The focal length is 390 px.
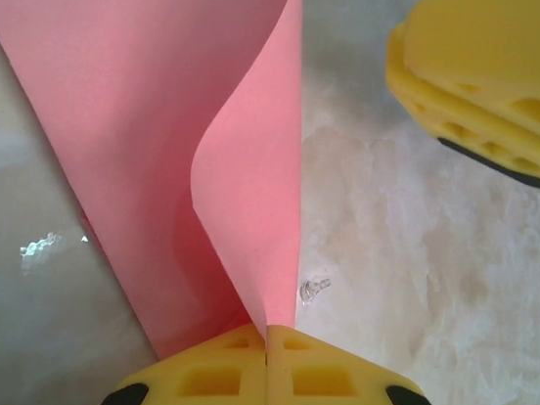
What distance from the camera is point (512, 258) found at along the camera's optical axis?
0.782 ft

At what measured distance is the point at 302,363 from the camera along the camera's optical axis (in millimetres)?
72

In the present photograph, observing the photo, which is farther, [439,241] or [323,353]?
[439,241]

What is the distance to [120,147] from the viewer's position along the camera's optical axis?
3.41 inches

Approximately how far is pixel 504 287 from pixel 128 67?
0.231m

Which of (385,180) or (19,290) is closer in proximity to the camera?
(19,290)

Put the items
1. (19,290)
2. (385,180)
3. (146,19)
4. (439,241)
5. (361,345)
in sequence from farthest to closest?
1. (439,241)
2. (385,180)
3. (361,345)
4. (146,19)
5. (19,290)

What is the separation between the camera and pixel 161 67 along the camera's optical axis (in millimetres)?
96

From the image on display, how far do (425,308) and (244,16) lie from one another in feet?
0.440

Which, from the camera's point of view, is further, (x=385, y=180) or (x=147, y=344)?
(x=385, y=180)

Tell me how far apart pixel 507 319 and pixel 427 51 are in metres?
0.204

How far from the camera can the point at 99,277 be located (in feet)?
0.264

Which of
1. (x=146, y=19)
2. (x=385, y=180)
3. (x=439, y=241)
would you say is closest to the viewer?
(x=146, y=19)

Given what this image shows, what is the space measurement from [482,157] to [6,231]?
0.119 metres

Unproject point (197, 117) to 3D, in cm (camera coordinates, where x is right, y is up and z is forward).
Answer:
(-1.9, 2.2, 10.2)

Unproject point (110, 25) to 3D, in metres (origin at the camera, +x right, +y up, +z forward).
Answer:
(-0.037, 0.041, 0.088)

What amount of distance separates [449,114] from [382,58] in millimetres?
89

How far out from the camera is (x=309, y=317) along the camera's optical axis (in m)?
0.119

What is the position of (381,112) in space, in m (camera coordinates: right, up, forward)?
(0.046, 0.038, 0.161)

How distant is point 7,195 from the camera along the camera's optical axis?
7.2 centimetres

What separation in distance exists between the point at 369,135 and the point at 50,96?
0.371ft

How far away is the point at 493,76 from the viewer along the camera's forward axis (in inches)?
2.65

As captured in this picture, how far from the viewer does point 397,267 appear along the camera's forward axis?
0.154 metres
